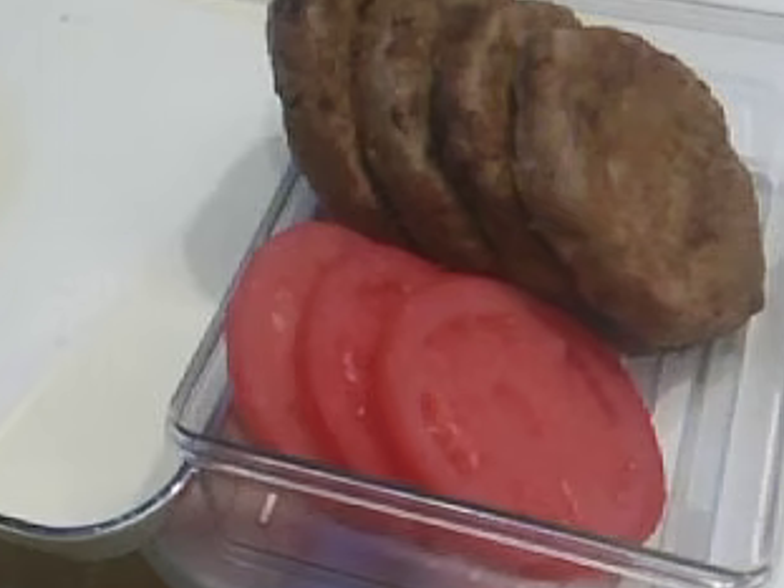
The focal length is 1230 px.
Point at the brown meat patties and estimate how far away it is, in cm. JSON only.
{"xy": [548, 147], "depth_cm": 30.1}
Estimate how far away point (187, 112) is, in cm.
40.5
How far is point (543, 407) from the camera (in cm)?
29.4
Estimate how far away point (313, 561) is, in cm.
29.9
